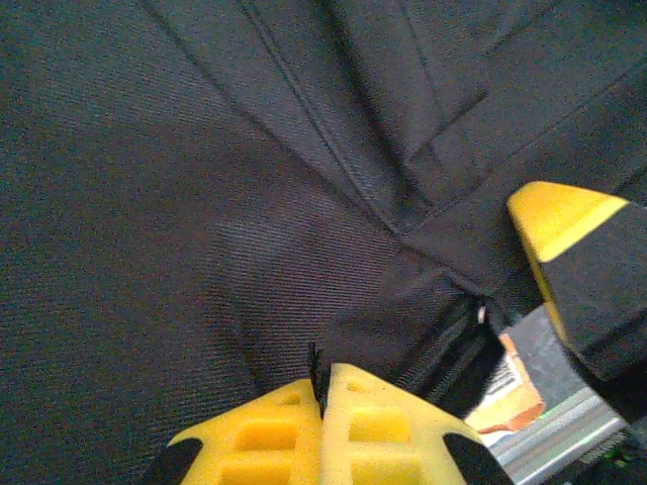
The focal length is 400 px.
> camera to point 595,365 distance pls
Depth: 14.2 cm.
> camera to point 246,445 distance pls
Depth: 7.1 cm.
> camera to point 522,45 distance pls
Depth: 17.1 cm.
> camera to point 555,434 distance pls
Depth: 29.9 cm.
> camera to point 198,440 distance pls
Depth: 6.3 cm.
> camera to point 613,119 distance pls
Depth: 17.8 cm.
